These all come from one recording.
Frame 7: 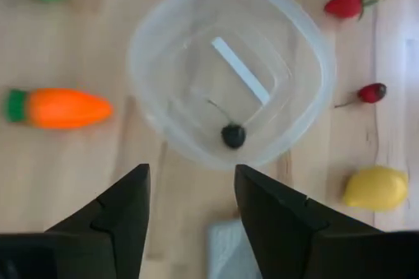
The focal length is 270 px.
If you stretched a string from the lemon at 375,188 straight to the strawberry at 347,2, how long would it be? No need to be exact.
A string stretched from the lemon at 375,188 to the strawberry at 347,2 would measure 0.20 m.

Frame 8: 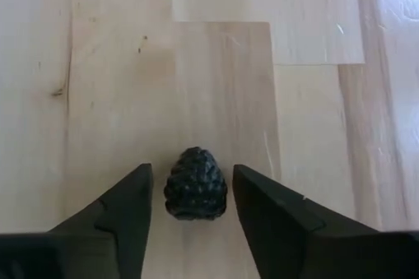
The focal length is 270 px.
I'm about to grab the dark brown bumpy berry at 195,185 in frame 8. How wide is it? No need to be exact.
A gripper closing on the dark brown bumpy berry at 195,185 in frame 8 needs an opening of about 0.02 m.

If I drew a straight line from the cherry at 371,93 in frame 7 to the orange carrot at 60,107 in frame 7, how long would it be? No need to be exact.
A straight line from the cherry at 371,93 in frame 7 to the orange carrot at 60,107 in frame 7 would be 0.31 m long.

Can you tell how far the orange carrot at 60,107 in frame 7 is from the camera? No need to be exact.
The distance from the camera to the orange carrot at 60,107 in frame 7 is 0.23 m.

